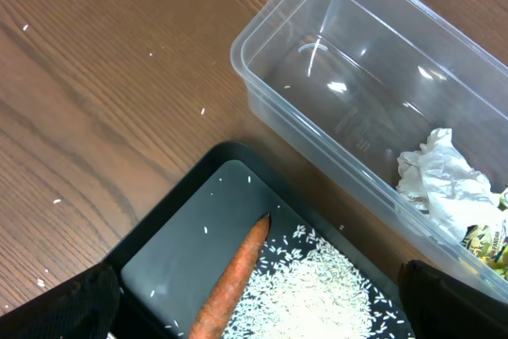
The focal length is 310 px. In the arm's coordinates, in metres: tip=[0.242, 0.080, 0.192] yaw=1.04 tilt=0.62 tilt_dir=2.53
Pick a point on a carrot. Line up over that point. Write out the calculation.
Carrot: at (217, 310)
Spot straight below the gripper: (242, 238)
Error right in the image ≈ -0.020 m
Error up in the image ≈ -0.061 m
Image right, in the arm's axes = (cos(yaw), sin(yaw)) = (cos(1.04), sin(1.04)) = (0.506, 0.862)
Image up, in the arm's axes = (-sin(yaw), cos(yaw)) = (-0.862, 0.506)
Move = error right · image right + error up · image up = -0.020 · (0.506, 0.862) + (-0.061) · (-0.862, 0.506) = (0.042, -0.048) m
New position = tip + move = (0.242, 0.080) + (0.042, -0.048) = (0.284, 0.032) m
Distance to move = √(0.042² + (-0.048)²) = 0.064 m
Lined up before the move (within 0.02 m)? 0.064 ≥ 0.02, so no
